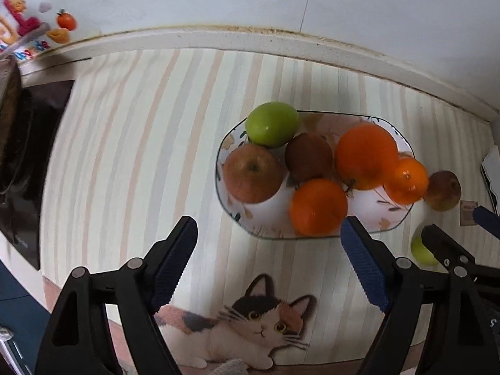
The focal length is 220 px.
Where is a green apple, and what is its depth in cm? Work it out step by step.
Position in the image: (272, 123)
Opposite edges: (247, 117), (296, 131)
Apparent size = √((296 - 247)² + (131 - 117)²) = 51 px
True size ≈ 5.8 cm
Depth = focal length × true size / apparent size = 220 × 5.8 / 51 = 25.0 cm
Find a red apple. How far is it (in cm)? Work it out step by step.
Position in the image: (252, 173)
Opposite edges: (228, 154), (274, 195)
Apparent size = √((274 - 228)² + (195 - 154)²) = 62 px
True size ≈ 6.2 cm
Depth = focal length × true size / apparent size = 220 × 6.2 / 62 = 22.0 cm
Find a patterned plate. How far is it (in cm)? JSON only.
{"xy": [380, 220], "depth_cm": 25.7}
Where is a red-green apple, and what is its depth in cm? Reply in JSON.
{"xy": [443, 190], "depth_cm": 24.2}
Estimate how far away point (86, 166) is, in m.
0.266
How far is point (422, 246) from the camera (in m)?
0.232
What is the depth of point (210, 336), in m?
0.218
